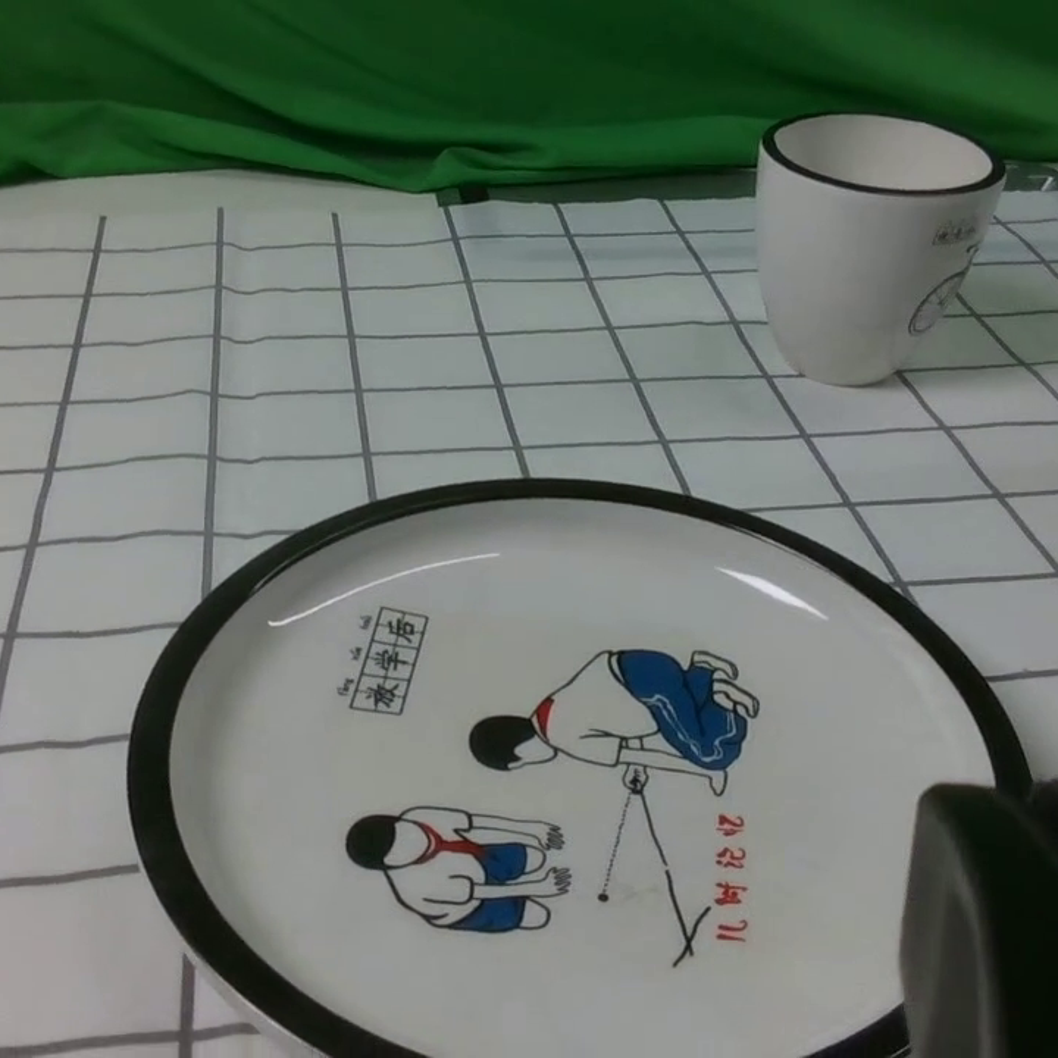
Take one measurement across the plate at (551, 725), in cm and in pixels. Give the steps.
Real size ≈ 18.9 cm
Edge pixels: (130, 768), (1024, 768)
Size in the image = 1024 - 130 = 894 px
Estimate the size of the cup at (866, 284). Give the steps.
Real size ≈ 9.5 cm
Edge pixels: (854, 385), (887, 117)
Size in the image = √((887 - 854)² + (385 - 117)²) = 270 px
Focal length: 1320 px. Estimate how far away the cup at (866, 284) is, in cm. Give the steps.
Depth = focal length · real size / size in the image = 1320 · 9.5 / 270 = 46.4 cm
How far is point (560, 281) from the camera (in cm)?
53.0
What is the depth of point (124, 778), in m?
0.302
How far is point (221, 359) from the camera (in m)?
0.466
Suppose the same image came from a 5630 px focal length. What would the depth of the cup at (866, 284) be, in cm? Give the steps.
Depth = focal length · real size / size in the image = 5630 · 9.5 / 270 = 198.1 cm
